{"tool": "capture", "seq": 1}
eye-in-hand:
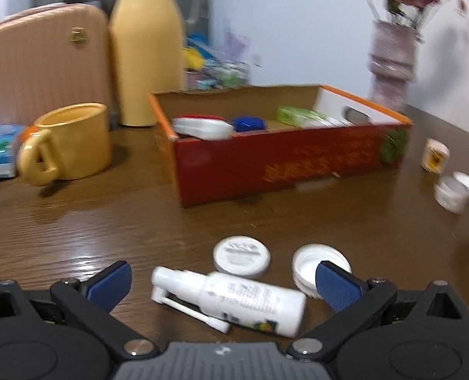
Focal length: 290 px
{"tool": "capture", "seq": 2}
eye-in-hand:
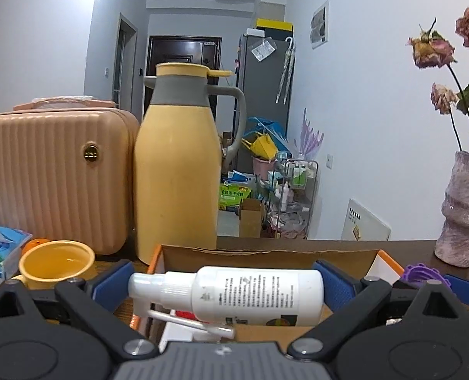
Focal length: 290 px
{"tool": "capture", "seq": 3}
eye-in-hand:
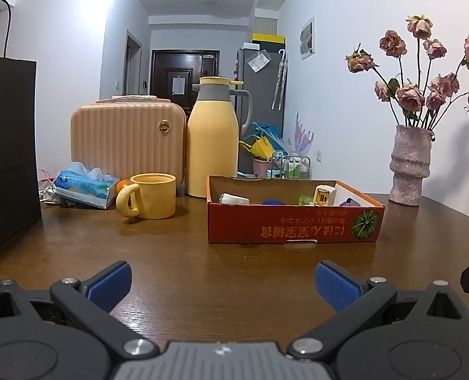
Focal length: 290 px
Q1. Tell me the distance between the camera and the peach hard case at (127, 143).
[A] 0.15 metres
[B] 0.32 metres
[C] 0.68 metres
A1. C

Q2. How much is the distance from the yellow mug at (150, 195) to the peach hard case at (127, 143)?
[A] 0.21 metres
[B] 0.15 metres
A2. A

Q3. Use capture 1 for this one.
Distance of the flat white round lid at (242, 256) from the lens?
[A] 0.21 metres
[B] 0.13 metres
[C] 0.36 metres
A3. A

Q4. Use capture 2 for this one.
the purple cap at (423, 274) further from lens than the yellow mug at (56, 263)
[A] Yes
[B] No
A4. B

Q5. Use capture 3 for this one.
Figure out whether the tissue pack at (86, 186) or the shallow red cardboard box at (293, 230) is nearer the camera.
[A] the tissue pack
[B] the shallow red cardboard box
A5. B

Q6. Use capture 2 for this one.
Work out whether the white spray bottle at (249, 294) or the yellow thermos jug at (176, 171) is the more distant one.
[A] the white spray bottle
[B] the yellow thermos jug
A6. B

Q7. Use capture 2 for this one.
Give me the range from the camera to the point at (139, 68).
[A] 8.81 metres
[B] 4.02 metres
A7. B

